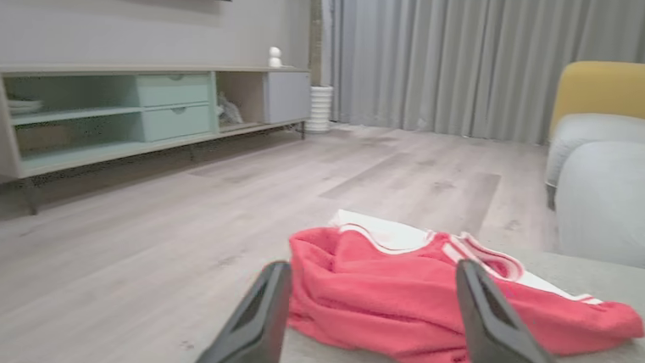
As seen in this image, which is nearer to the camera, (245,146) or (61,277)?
(61,277)

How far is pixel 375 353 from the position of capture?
10.62 inches

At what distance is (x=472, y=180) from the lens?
7.193 ft

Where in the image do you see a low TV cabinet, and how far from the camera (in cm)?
[108, 111], 182.8 cm

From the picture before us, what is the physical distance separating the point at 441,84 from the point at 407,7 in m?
0.698

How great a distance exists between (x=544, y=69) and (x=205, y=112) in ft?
8.601

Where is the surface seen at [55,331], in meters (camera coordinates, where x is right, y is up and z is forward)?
(-0.573, -0.322, 0.908)

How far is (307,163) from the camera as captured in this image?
243.7 cm

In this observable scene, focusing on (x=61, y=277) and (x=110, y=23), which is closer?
(x=61, y=277)

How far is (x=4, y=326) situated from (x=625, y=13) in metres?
3.876

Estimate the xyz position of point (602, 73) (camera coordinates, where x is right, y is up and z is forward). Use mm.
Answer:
(1766, 695, 2531)

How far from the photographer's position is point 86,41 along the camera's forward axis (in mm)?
2054

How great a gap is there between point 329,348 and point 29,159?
1.753 meters

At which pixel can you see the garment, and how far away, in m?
[413,307], 0.258 m

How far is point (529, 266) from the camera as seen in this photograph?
40.0cm

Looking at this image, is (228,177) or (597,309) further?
(228,177)

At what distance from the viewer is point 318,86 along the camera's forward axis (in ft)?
11.280

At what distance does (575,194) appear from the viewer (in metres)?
1.078

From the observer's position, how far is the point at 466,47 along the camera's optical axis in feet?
11.507
